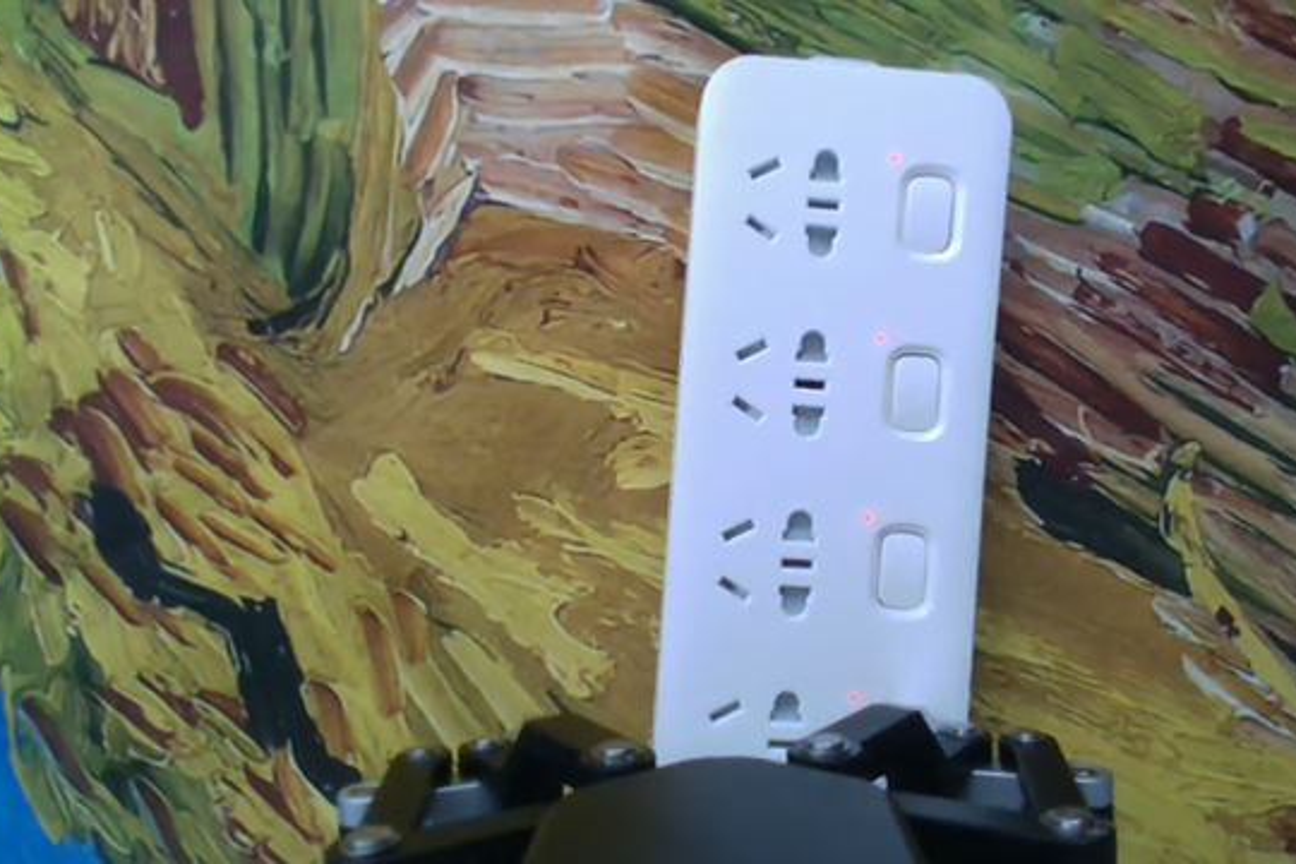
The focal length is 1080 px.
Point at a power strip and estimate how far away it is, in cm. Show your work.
Pixel: (853, 159)
Opposite edges: (679, 405), (988, 428)
Apparent span = sqrt((988 - 679)**2 + (428 - 405)**2) = 310 px
True span ~ 7.2 cm
Depth = focal length * true span / apparent span = 1080 * 7.2 / 310 = 25.1 cm
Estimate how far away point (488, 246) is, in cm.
27.3
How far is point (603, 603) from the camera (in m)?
0.276
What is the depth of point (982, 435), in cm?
25.4
